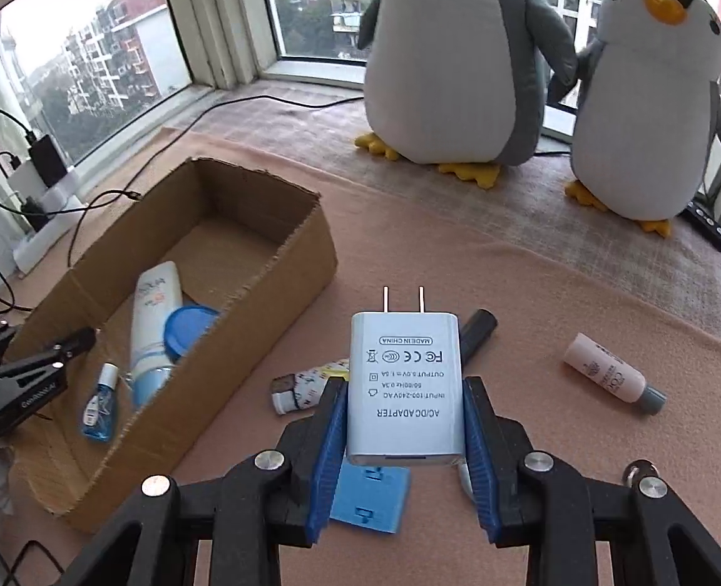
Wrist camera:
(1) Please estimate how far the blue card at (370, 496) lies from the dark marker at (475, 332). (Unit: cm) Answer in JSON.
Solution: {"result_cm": 11.2}
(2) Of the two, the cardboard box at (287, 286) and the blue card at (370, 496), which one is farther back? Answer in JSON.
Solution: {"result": "cardboard box"}
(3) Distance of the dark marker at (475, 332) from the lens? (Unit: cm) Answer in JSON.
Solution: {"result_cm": 22.2}
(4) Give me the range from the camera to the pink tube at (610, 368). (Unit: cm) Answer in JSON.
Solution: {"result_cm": 18.6}
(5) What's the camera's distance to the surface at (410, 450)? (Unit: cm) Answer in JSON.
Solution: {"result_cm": 9.9}
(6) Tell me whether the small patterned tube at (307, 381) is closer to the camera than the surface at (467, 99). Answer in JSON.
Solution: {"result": true}
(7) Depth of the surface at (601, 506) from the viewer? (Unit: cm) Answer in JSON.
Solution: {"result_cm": 6.1}
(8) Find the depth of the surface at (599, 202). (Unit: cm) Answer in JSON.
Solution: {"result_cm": 28.4}
